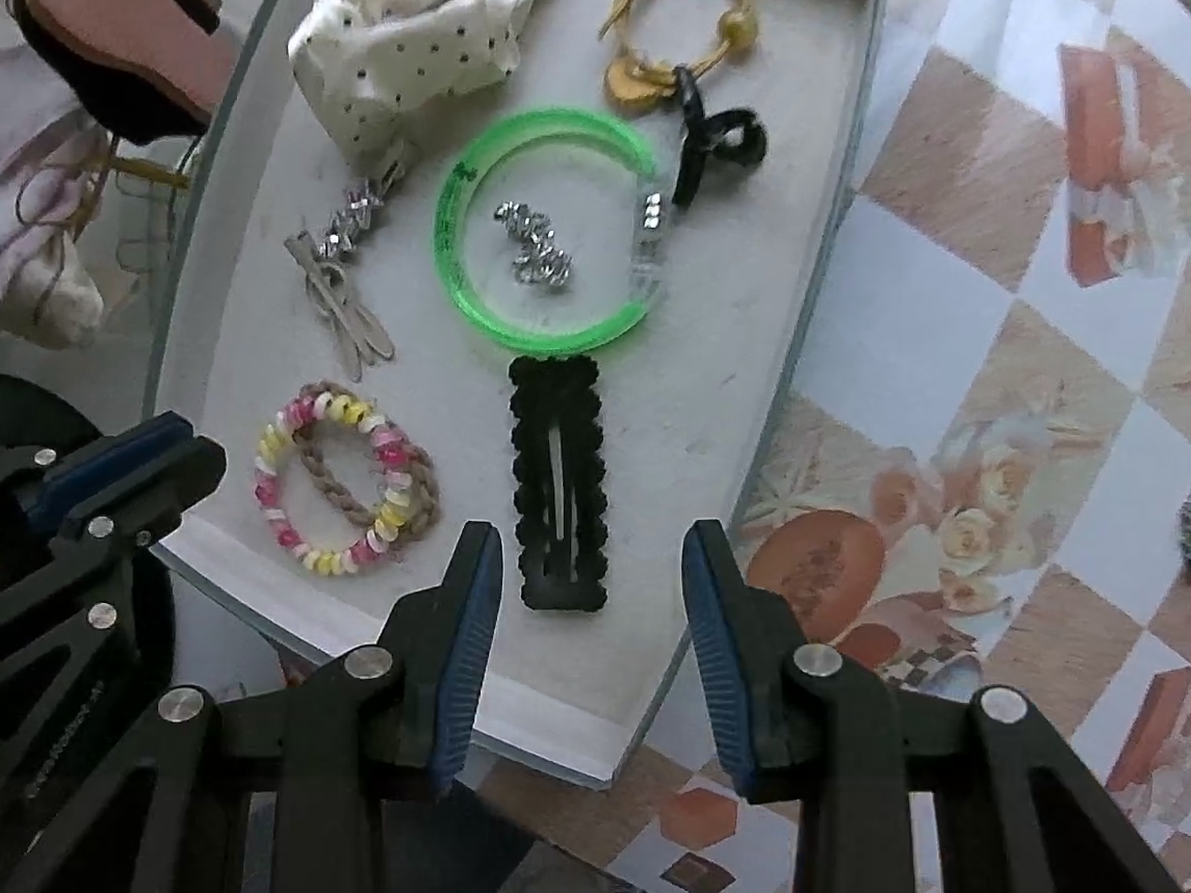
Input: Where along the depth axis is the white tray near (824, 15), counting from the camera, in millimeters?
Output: Roughly 181 millimeters from the viewpoint.
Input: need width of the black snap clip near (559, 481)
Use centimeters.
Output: Around 2.8 centimeters, I'd say.
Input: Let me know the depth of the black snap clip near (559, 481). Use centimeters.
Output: 19.8 centimeters from the camera.
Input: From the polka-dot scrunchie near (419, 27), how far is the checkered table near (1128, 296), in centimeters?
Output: About 24.8 centimeters, straight-line.
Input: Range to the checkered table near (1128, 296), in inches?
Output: It's 6.4 inches away.
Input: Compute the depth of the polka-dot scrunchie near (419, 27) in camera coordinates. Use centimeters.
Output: It's 15.9 centimeters away.
